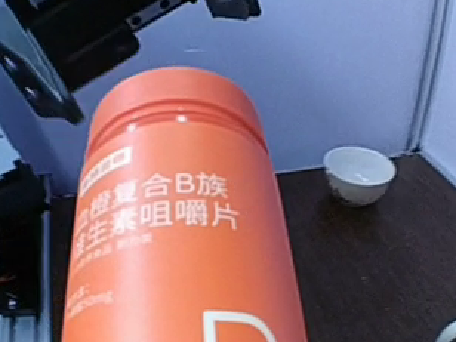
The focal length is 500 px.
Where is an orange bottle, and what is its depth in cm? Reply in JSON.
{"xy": [178, 302], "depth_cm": 7.9}
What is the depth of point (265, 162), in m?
0.120
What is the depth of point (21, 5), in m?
0.260
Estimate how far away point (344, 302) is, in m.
0.589
